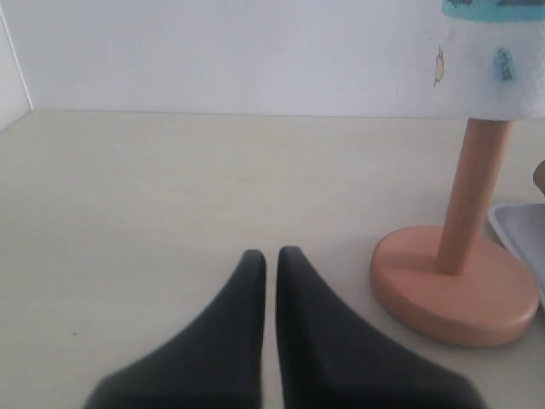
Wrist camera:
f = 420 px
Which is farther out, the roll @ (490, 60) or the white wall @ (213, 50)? The white wall.
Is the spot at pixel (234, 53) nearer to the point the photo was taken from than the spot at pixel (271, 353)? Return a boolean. False
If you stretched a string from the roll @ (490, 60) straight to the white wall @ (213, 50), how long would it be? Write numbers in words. Forty-seven centimetres.
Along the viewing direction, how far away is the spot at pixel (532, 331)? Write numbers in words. Thirty-two centimetres.
